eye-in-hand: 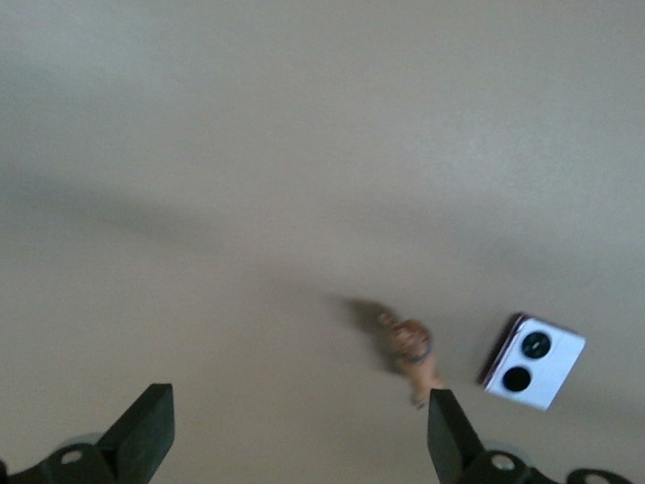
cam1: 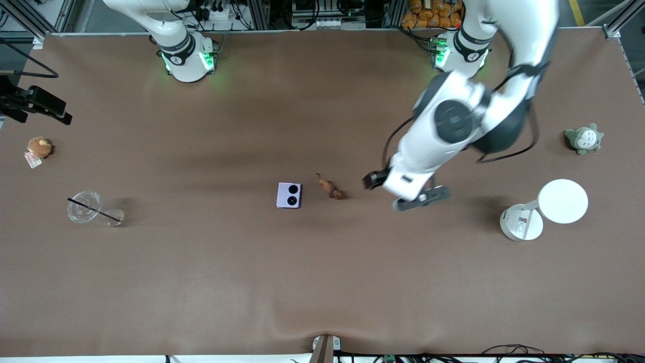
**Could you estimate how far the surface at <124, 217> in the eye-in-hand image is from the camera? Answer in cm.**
Estimated at 36.2cm.

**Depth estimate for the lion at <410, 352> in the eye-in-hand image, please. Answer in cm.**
The lion at <410, 352> in the eye-in-hand image sits about 34.4cm away.

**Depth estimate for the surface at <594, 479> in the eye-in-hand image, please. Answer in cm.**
Somewhere near 9.4cm.

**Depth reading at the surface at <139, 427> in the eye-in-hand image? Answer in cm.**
Looks like 12.3cm.

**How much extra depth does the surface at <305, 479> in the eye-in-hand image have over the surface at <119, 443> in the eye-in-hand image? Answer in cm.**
32.4cm.

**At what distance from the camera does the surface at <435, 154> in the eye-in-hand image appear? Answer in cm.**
Somewhere near 36.8cm.

